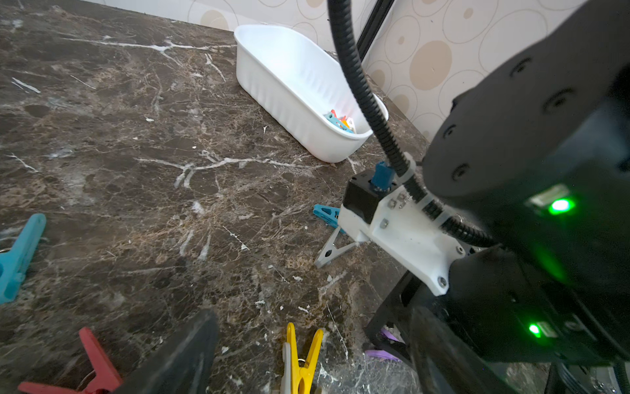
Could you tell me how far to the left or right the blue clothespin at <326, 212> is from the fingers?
The side-to-side move that centers the gripper on the blue clothespin at <326, 212> is 2 cm to the right.

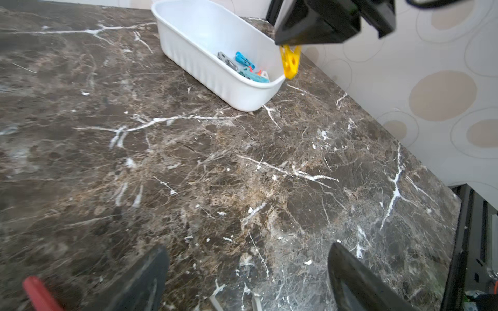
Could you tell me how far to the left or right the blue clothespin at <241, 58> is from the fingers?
The side-to-side move that centers the gripper on the blue clothespin at <241, 58> is 1 cm to the left.

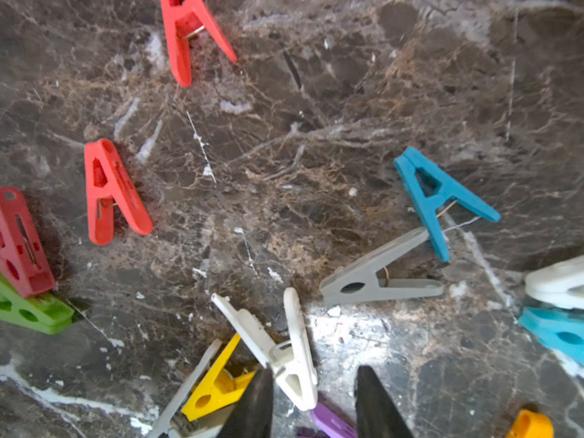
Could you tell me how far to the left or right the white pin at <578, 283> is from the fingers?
The side-to-side move that centers the gripper on the white pin at <578, 283> is 11 cm to the right.

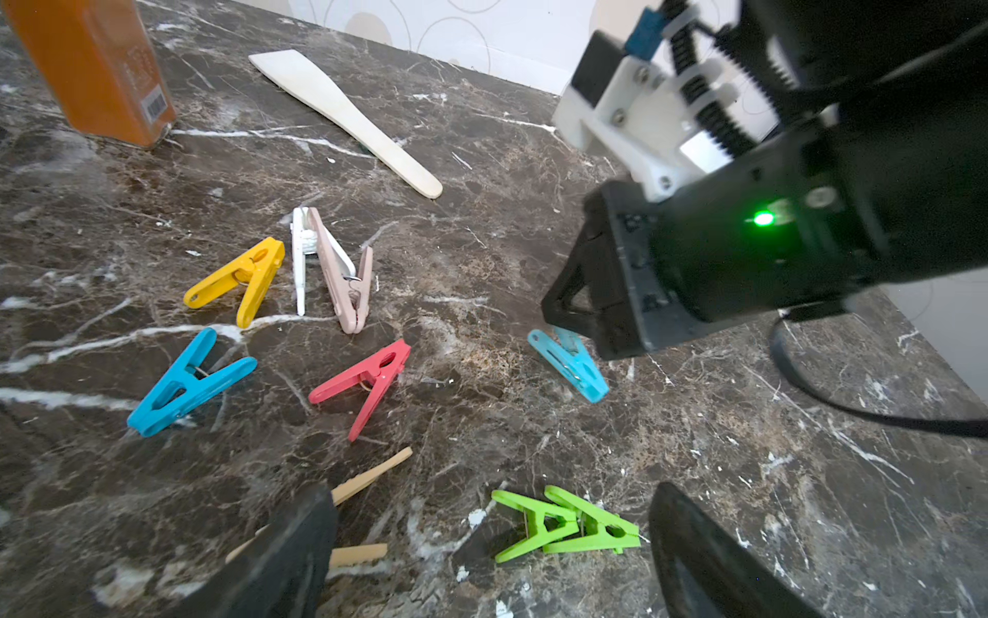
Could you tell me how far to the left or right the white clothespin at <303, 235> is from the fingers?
The side-to-side move that centers the gripper on the white clothespin at <303, 235> is 12 cm to the left.

